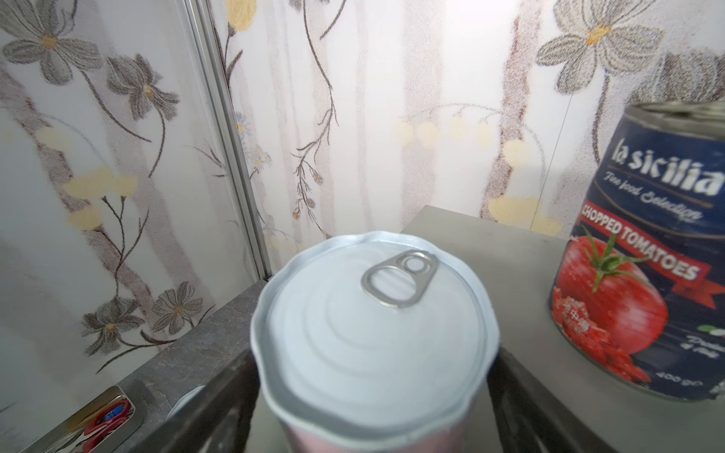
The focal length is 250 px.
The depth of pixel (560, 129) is 29.0 cm.
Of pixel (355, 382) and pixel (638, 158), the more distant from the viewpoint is pixel (638, 158).
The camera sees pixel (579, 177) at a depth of 29.8 cm.
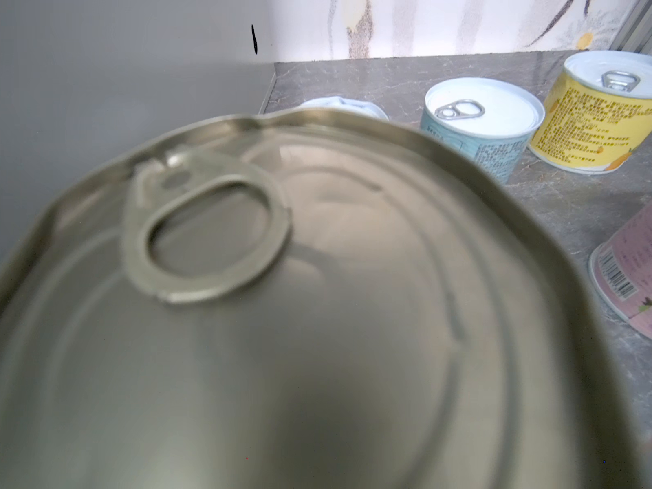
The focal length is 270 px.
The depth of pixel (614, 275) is 17.3 cm.
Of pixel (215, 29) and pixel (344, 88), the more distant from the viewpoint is pixel (344, 88).
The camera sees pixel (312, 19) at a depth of 41.3 cm.
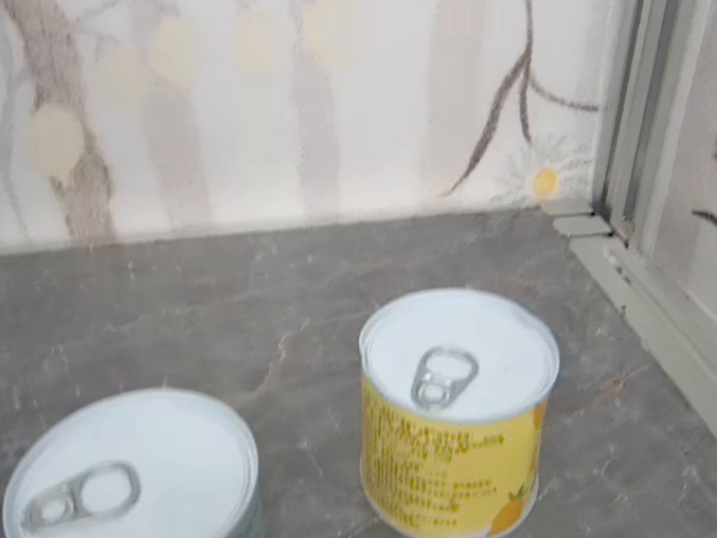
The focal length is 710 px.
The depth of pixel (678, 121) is 48.7 cm.
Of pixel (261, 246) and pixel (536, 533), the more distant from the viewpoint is pixel (261, 246).
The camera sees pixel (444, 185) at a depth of 53.9 cm.
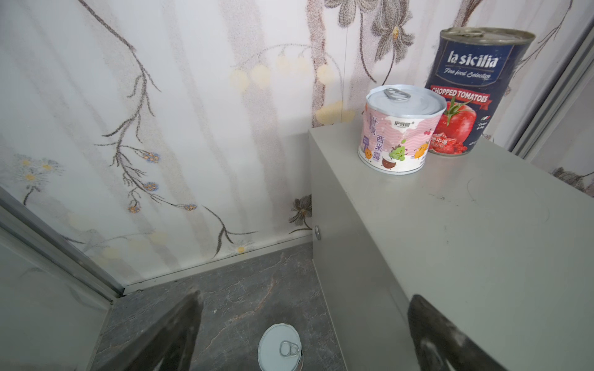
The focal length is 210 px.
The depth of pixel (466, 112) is 20.8 cm.
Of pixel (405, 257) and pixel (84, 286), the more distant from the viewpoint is pixel (84, 286).
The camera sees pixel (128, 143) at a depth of 35.0 cm.
